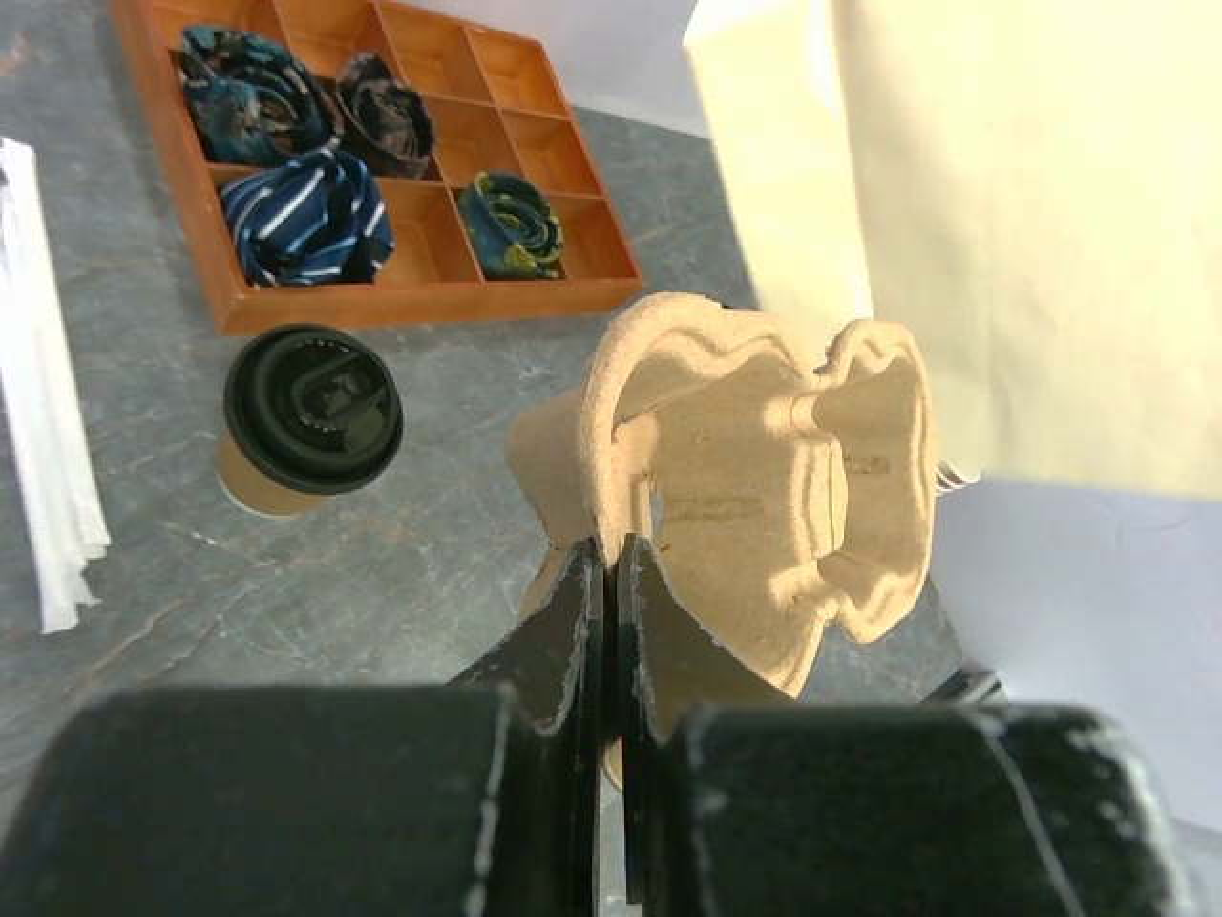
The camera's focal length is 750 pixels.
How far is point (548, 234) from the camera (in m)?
0.59
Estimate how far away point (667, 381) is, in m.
0.17
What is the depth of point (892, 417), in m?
0.27
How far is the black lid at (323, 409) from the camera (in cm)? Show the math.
True span ≈ 8.1 cm
Opposite edges: (226, 409), (400, 409)
Apparent span = 400 - 226 = 174 px
Depth = focal length · true span / apparent span = 750 · 8.1 / 174 = 34.9 cm
